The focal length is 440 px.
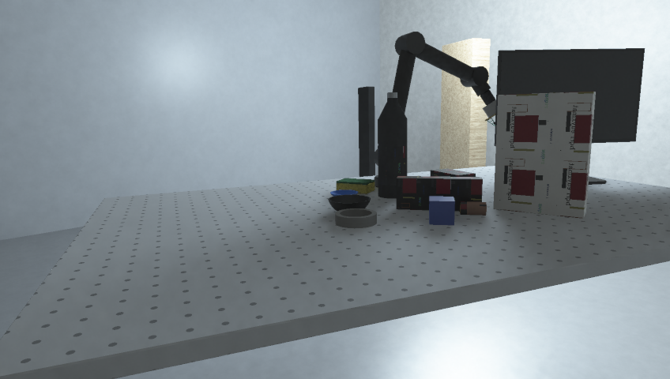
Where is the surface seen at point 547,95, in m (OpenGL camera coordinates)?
(0.497, 0.221, -1.027)

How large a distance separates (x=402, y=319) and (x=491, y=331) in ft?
1.258

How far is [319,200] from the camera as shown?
131.1 cm

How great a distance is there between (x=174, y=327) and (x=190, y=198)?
88.2 cm

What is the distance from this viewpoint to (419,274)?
70.8cm

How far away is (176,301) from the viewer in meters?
0.629

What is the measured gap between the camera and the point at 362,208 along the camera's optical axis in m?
1.076

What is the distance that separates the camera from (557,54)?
1.447 metres

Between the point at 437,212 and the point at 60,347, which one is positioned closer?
the point at 60,347

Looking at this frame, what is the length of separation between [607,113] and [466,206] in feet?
2.635

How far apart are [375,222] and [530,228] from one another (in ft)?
1.107

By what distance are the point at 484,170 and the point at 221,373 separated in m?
1.319

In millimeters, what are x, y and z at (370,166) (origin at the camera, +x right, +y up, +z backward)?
(229, 147, -2851)

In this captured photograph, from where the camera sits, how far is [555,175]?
41.12 inches

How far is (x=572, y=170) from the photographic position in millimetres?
1022

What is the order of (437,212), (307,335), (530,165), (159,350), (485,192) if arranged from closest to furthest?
(159,350) → (307,335) → (437,212) → (530,165) → (485,192)

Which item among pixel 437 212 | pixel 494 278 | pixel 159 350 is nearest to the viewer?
pixel 159 350

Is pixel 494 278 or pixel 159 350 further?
pixel 494 278

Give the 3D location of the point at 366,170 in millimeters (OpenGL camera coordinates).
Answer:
(211, 122, -2887)

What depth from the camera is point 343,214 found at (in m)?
1.060

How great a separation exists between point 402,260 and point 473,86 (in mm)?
1079

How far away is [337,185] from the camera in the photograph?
1.425m
